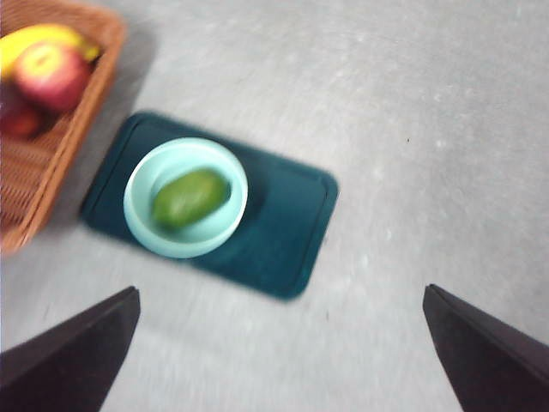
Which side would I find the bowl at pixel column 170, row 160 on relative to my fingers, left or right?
Left

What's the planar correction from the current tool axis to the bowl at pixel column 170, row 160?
Left by 11.8cm; down by 3.3cm

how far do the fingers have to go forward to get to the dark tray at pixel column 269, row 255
About 28.5cm

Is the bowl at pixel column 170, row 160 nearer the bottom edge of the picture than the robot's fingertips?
No

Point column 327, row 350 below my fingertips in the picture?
Yes

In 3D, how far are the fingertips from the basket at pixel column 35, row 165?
About 41.9cm

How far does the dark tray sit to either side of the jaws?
Left by 1.4cm

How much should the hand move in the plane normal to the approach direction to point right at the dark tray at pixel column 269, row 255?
Left by 1.4cm; down by 14.1cm

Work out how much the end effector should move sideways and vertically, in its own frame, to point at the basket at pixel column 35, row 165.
Left by 27.3cm; down by 4.3cm

